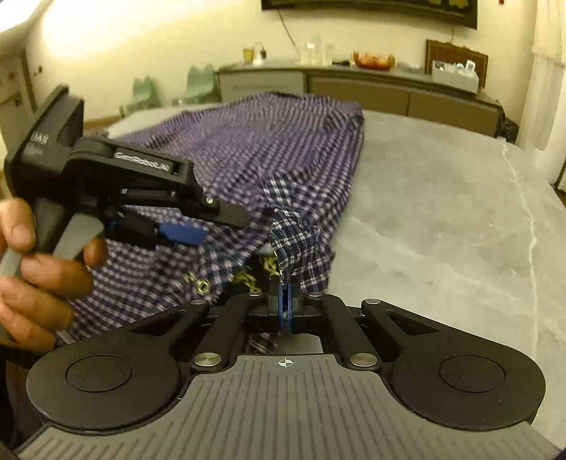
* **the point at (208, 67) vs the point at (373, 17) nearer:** the point at (373, 17)
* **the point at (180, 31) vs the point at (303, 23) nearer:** the point at (303, 23)
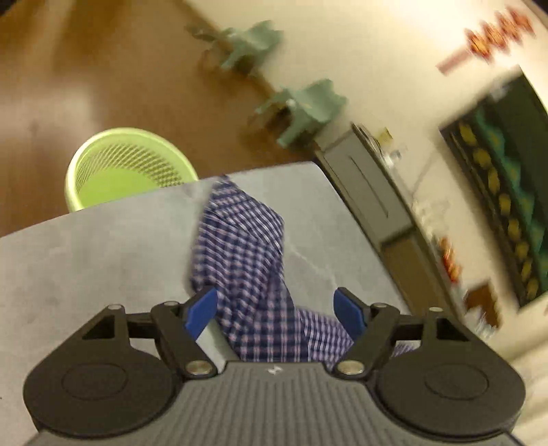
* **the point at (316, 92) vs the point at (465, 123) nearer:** the point at (465, 123)
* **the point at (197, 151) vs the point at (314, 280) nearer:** the point at (314, 280)
